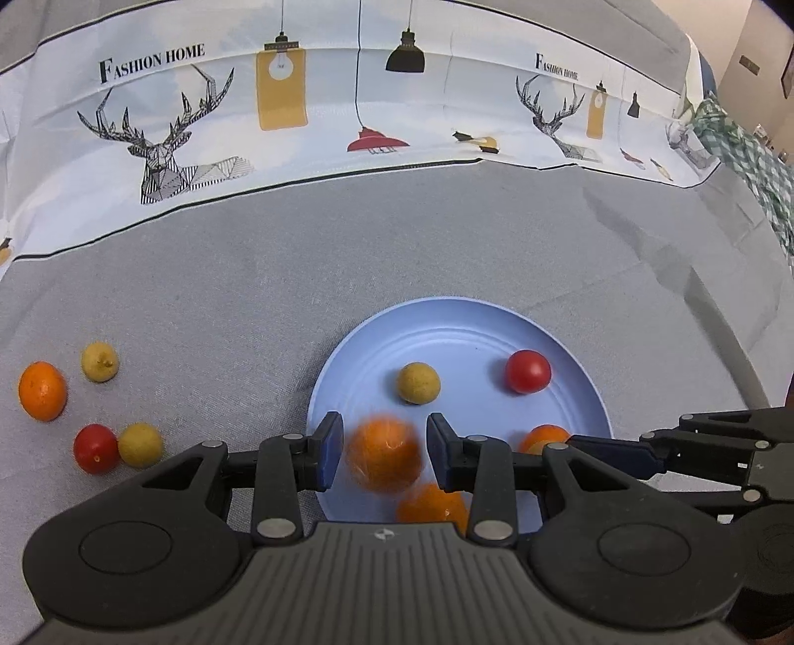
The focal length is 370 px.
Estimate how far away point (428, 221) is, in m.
0.340
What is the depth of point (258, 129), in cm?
37.9
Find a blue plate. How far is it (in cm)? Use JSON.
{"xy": [456, 322], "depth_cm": 26.0}
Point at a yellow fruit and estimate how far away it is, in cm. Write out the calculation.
Pixel: (418, 381)
Opposite edges: (396, 383), (440, 383)
Apparent size = 440 − 396 = 44 px
True size ≈ 2.7 cm
Depth = focal length × true size ÷ apparent size = 370 × 2.7 ÷ 44 = 22.7 cm
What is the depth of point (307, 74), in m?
0.368
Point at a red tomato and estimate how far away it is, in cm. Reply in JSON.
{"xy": [95, 448], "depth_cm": 15.2}
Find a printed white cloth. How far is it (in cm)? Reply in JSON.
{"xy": [347, 99], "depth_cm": 41.4}
